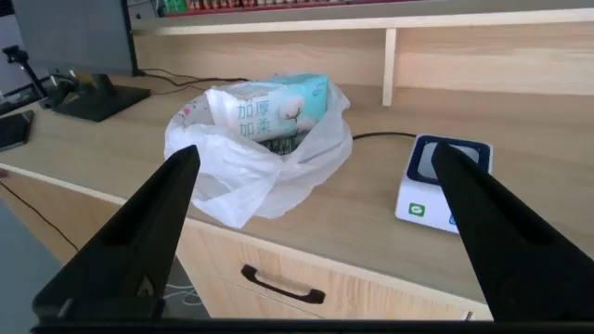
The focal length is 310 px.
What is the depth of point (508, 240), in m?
0.082
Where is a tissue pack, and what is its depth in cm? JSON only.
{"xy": [277, 102], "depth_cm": 48.5}
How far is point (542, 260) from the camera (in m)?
0.072
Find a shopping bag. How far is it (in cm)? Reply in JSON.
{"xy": [247, 189], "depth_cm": 34.9}
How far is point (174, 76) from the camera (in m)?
0.948
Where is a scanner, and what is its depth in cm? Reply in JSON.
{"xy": [422, 197], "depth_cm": 35.7}
